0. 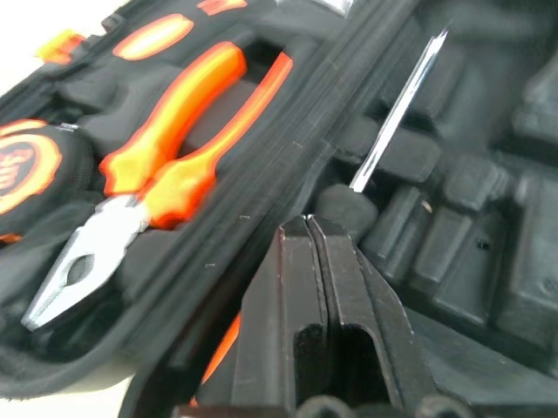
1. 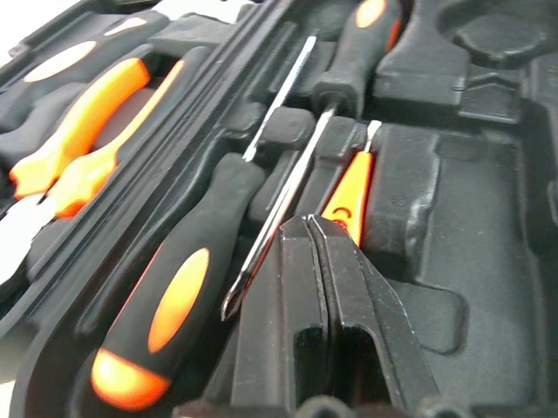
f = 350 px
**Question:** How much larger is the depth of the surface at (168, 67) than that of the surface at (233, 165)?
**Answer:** About 2.0 inches further away.

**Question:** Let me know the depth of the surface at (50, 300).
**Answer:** Around 3.8 inches.

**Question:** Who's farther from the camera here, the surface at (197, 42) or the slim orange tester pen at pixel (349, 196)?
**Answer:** I think the surface at (197, 42).

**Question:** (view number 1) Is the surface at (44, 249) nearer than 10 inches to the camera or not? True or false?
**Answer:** True.

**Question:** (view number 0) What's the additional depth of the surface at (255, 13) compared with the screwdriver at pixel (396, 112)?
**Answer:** 1.4 inches farther.

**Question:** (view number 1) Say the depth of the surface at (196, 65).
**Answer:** Maybe 6.1 inches.

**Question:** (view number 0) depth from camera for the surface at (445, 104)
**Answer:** Around 5.1 inches.

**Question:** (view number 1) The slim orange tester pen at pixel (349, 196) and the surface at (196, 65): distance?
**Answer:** Looks like 3.7 inches.

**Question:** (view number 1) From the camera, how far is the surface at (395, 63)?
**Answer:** 5.6 inches from the camera.

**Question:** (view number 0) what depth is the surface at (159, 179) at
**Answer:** I'd estimate 4.5 inches.

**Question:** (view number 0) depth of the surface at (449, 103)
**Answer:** Maybe 5.1 inches.

